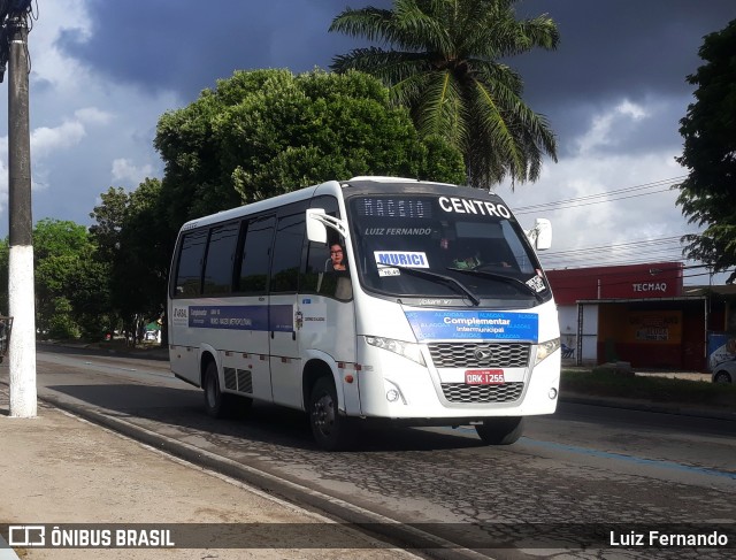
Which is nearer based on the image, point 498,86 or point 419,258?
point 419,258

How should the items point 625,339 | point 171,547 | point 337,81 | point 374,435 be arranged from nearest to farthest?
point 171,547 → point 374,435 → point 337,81 → point 625,339

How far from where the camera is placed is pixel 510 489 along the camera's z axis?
827 cm

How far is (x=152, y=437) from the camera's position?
36.9 ft

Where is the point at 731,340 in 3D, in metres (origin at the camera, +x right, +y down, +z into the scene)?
(11.97, 2.00, 30.86)

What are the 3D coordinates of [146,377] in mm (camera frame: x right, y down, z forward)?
(-5740, 2535, 24328)

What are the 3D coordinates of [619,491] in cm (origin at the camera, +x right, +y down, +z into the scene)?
(219, 184, 817)

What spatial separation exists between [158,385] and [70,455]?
11.5m

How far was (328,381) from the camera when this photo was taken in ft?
34.6

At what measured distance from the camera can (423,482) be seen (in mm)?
8617

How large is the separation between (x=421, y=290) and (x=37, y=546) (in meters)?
4.94

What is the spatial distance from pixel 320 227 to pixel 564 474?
3.62 metres

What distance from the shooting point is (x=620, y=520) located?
7.03 metres

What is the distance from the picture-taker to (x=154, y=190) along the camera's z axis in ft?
166

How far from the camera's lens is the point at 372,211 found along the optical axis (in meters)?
10.5

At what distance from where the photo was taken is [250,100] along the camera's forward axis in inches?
1225

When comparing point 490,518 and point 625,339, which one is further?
point 625,339

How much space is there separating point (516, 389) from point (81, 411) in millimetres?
7413

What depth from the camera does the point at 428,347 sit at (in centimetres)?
959

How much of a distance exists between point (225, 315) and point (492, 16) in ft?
74.7

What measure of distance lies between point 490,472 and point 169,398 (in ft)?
32.4

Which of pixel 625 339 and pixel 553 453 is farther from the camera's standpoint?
pixel 625 339

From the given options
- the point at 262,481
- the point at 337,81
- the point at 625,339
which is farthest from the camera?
the point at 625,339
